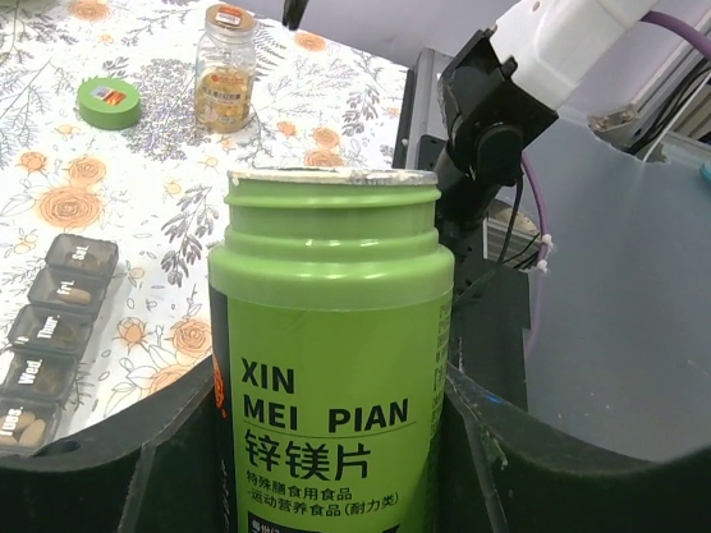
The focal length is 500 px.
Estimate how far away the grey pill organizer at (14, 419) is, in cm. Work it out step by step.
True span: about 4.2 cm
Edge pixels: (8, 334), (77, 367)
Span in the image = sqrt((77 - 8)^2 + (367 - 334)^2) = 76 px
Depth = focal length * true span / span in the image = 500 * 4.2 / 76 = 27.6 cm
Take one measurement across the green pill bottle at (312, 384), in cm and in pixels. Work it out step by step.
True span: about 4.4 cm
Edge pixels: (215, 384), (443, 384)
Span in the image = 443 - 215 = 228 px
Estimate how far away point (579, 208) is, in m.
0.542
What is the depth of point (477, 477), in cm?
8.4
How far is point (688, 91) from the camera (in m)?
0.594
